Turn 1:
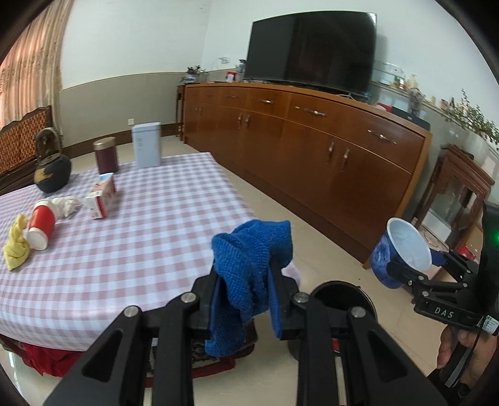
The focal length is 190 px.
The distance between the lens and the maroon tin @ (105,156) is 41.6 cm.
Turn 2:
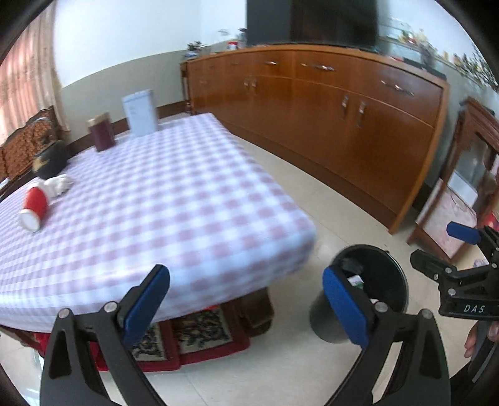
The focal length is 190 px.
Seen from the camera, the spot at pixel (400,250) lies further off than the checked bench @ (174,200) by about 43.9 cm.
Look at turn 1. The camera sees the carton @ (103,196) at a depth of 29.0 cm.
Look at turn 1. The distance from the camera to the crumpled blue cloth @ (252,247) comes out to 11.6 cm.
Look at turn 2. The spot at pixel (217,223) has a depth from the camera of 19.7 cm.
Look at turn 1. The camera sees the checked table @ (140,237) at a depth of 27.7 cm.
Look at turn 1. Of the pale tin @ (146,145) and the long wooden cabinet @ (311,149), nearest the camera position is the pale tin.
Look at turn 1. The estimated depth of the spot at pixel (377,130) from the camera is 63.9 cm.
